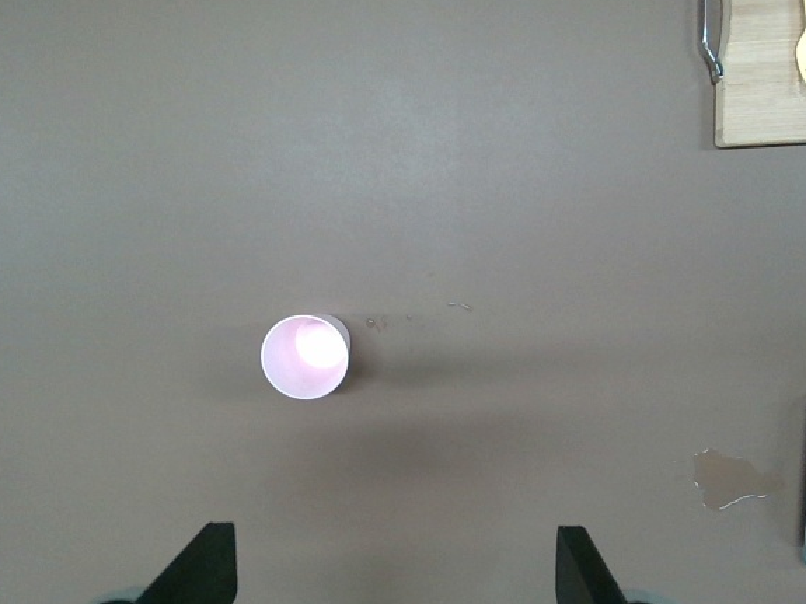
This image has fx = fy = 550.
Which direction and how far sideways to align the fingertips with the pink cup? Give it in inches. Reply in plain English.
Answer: It comes to 4.7 in left.
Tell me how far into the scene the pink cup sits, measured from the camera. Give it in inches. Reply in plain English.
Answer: About 21.7 in from the camera.
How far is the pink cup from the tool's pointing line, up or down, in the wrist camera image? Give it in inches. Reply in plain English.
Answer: Jog 0.4 in up.
